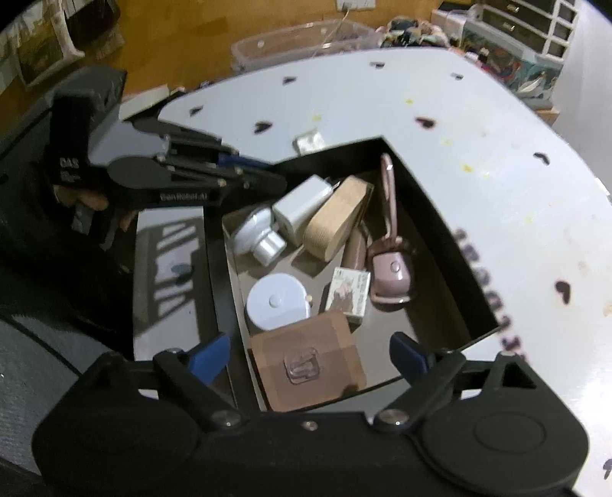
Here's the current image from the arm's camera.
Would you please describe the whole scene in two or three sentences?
An open, dark-sided box holding an assortment of small white, tan and pinkish items sits on a white table marked with dark hearts. One black gripper reaches in from the left, and the jaws of another, with blue tips, frame the bottom of the view. Storage containers and other household things can be seen in the background.
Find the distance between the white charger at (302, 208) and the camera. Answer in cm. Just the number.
24.3
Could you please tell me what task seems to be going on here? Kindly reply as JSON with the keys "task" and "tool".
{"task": "placing items into or picking items out of an open box", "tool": "grippers"}
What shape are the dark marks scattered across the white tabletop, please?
Heart-shaped
